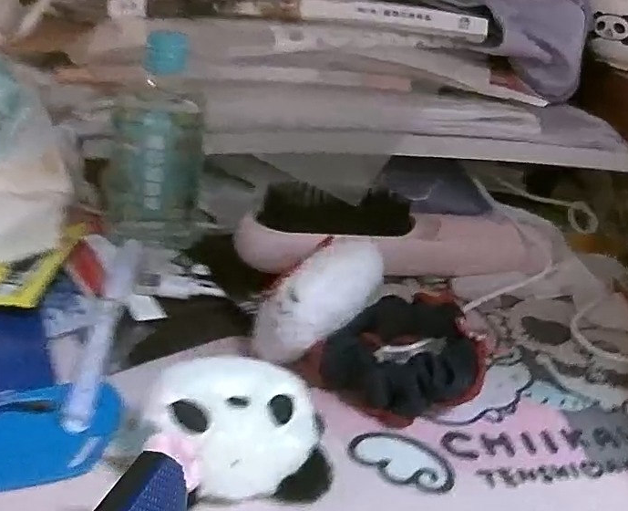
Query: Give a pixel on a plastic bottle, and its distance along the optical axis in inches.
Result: (153, 154), 11.4 inches
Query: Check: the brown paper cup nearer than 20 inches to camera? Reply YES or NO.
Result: I'd need a view that shows the brown paper cup, and this one doesn't.
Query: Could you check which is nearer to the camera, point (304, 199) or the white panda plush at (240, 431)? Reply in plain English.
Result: When point (304, 199) and the white panda plush at (240, 431) are compared by distance to the camera, the closer is the white panda plush at (240, 431).
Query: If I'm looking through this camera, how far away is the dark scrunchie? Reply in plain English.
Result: The distance from the camera to the dark scrunchie comes out to 8.8 inches.
